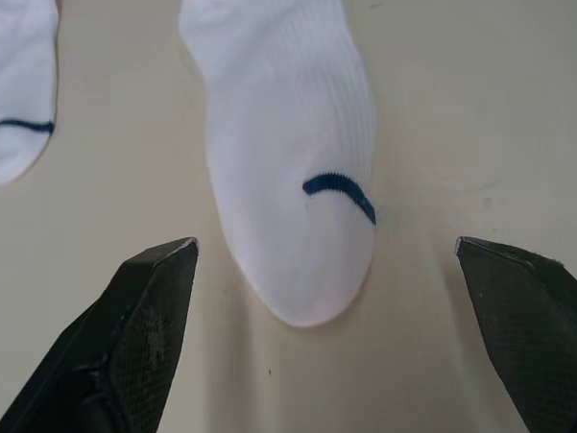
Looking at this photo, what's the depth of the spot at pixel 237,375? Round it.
14 centimetres
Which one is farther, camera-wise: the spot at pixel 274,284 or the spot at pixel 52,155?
The spot at pixel 52,155
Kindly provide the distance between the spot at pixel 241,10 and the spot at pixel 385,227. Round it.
14 centimetres
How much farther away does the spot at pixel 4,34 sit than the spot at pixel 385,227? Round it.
16 centimetres
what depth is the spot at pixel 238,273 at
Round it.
15 centimetres
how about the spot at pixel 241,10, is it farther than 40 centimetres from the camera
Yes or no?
No
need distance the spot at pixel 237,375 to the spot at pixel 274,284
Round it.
4 centimetres
